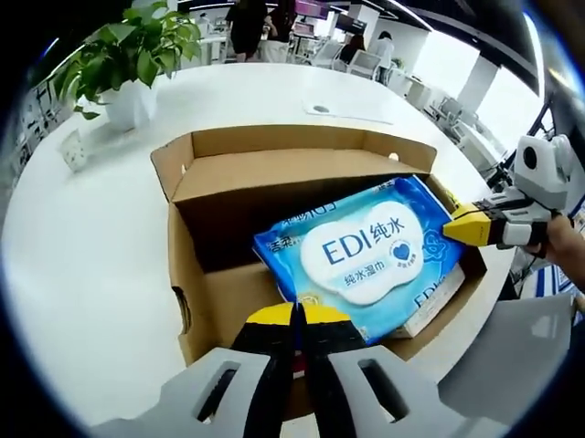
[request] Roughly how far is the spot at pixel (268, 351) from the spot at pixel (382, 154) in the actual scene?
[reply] ~32.1 cm.
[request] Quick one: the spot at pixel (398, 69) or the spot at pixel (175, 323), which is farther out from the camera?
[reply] The spot at pixel (398, 69).
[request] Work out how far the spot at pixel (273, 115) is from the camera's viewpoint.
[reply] ~37.8 cm.
